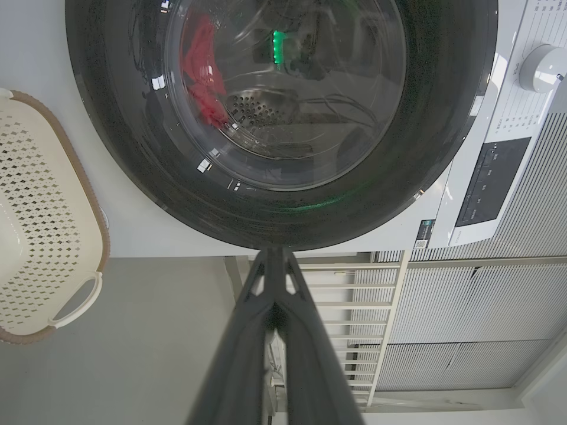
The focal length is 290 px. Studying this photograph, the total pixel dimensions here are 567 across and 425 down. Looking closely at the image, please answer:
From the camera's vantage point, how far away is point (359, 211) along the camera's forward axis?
42.7 centimetres

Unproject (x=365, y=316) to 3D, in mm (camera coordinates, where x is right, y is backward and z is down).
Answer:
(603, -2072, 768)

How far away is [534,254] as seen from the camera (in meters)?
1.865

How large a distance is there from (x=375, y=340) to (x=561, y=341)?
1.665m

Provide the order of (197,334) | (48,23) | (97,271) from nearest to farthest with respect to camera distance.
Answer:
(48,23), (97,271), (197,334)

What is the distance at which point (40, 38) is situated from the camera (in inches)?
14.08

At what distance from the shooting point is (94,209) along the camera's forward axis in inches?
18.92

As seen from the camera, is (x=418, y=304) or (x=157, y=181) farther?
(x=418, y=304)

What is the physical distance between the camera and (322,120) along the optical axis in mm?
431

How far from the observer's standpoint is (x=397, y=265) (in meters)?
1.770

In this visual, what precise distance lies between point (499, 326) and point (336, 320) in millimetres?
1380

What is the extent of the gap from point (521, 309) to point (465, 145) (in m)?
2.480

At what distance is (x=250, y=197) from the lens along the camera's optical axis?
444 mm

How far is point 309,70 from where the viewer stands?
16.26 inches

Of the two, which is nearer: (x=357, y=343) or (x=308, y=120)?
(x=308, y=120)

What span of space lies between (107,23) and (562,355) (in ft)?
11.780

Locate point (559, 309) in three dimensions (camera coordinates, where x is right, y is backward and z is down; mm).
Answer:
(2153, -2116, 751)

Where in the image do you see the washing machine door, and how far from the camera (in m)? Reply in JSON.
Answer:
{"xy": [112, 118], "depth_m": 0.370}
